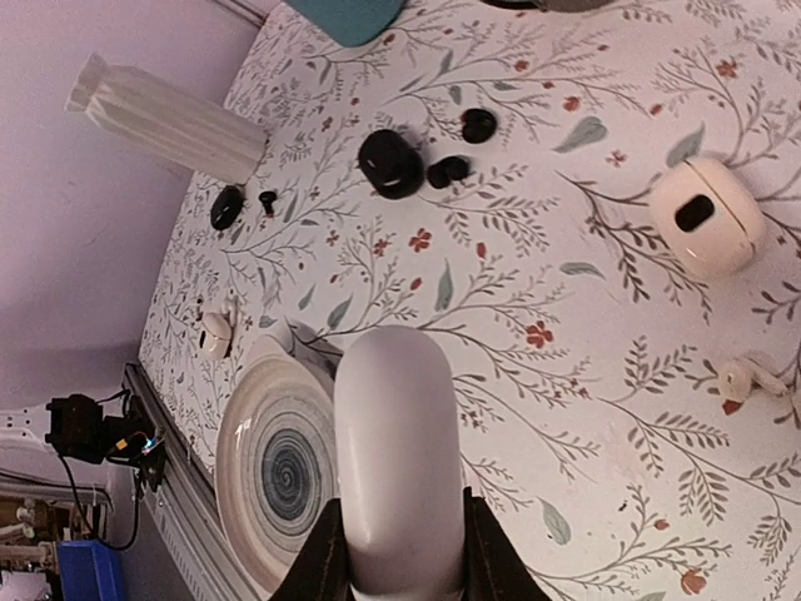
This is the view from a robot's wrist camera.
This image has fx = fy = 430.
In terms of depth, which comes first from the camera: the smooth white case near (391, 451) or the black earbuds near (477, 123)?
The smooth white case.
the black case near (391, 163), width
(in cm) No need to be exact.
4 cm.
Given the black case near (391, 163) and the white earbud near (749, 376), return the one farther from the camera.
The black case.
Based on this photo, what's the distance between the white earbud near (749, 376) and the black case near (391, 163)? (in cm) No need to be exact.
24 cm.
